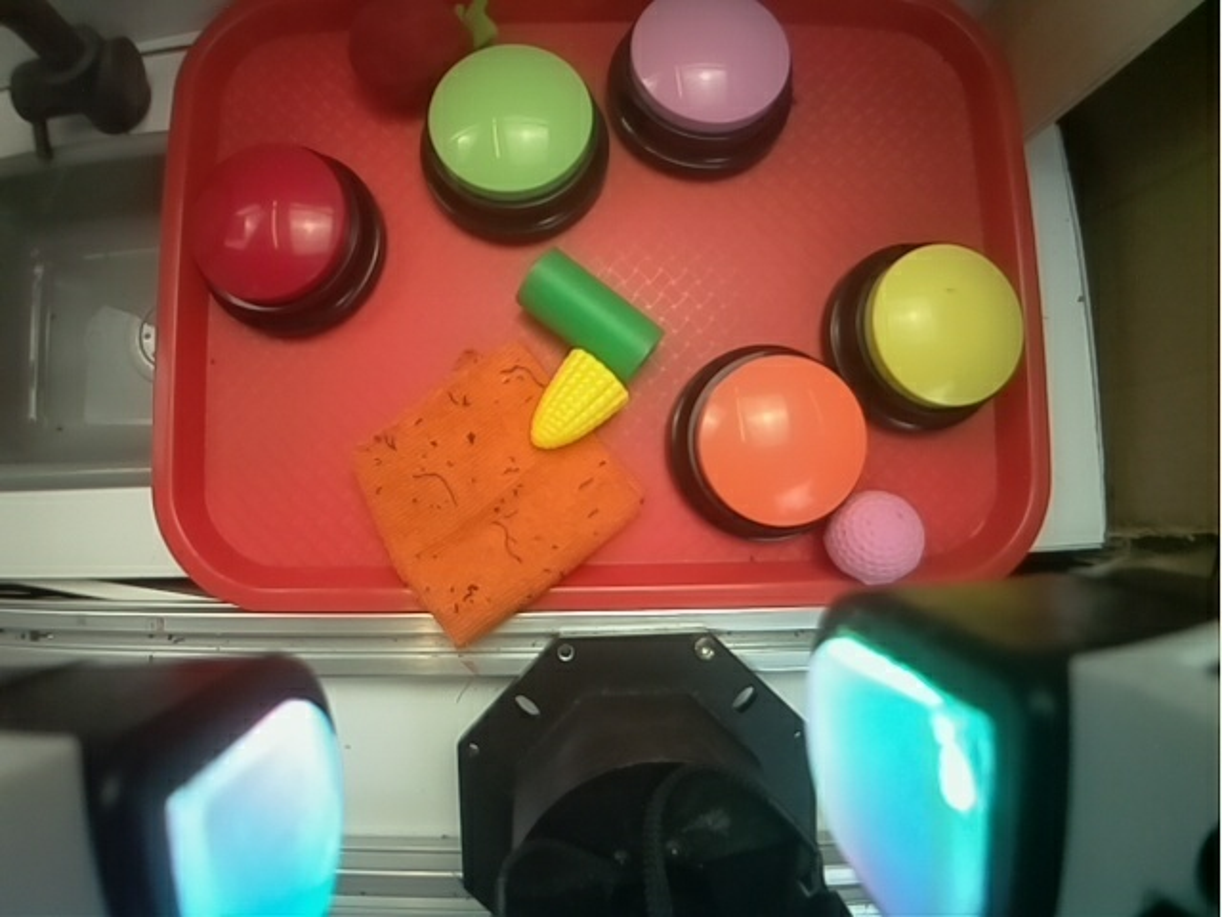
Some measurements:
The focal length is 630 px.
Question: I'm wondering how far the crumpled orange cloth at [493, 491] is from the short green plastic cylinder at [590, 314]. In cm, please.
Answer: It comes to 8.6 cm.

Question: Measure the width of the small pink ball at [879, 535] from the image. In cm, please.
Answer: Somewhere near 4.0 cm.

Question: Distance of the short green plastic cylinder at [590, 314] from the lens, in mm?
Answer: 264 mm from the camera.

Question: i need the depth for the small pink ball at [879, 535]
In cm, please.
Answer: 25.5 cm.

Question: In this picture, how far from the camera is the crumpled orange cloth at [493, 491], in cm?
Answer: Approximately 27.0 cm.

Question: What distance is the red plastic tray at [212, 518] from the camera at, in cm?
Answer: Looks like 28.2 cm.

